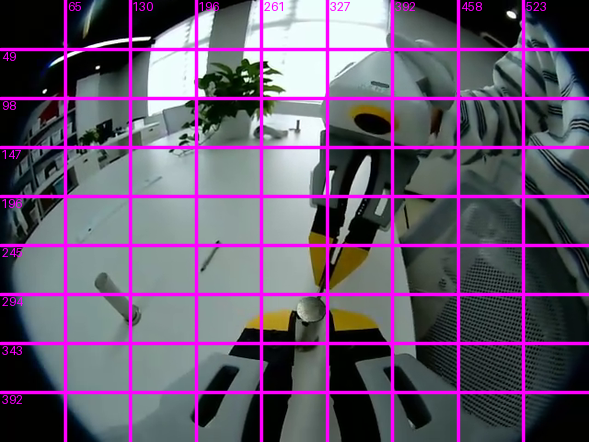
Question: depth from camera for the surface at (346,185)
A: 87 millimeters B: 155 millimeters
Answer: B

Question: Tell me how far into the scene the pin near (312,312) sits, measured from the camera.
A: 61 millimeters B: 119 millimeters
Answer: B

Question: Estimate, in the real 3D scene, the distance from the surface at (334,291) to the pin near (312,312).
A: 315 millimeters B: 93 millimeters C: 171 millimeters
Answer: B

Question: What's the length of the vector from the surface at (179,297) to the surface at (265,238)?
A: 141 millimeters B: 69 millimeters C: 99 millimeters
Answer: A

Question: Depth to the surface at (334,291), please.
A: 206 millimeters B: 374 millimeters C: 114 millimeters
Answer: A

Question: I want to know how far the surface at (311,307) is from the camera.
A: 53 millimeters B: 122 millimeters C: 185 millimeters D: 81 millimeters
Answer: B

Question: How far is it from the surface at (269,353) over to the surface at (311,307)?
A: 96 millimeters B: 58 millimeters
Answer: B

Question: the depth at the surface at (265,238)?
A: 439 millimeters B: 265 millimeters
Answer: B

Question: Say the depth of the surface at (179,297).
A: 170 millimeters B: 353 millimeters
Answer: A

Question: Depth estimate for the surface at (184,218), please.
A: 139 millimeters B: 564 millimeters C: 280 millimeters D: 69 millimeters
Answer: C

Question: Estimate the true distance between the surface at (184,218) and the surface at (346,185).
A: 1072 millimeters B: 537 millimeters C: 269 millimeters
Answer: C

